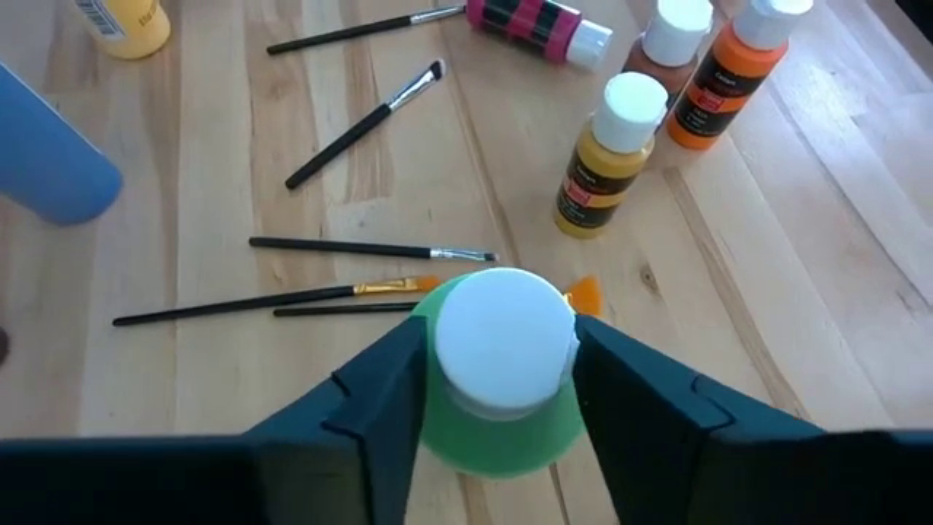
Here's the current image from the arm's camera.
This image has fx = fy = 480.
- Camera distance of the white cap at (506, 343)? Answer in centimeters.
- Its depth is about 9.7 centimeters.
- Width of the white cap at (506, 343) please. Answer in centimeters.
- I'd estimate 2.9 centimeters.
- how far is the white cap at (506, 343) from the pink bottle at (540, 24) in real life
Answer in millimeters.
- roughly 278 millimeters
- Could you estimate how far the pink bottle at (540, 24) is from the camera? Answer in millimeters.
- Looks like 311 millimeters.
